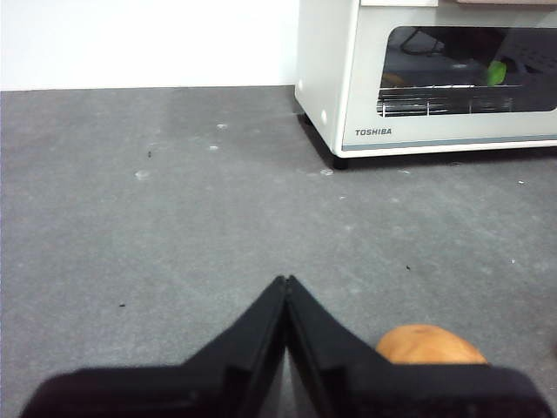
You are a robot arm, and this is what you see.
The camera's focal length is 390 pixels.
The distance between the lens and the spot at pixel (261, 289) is 12 inches.
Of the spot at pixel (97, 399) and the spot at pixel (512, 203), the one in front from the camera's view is the spot at pixel (97, 399).
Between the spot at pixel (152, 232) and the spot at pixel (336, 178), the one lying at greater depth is the spot at pixel (336, 178).
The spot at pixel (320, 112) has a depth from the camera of 18 inches.
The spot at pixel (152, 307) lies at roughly 11 inches from the camera.
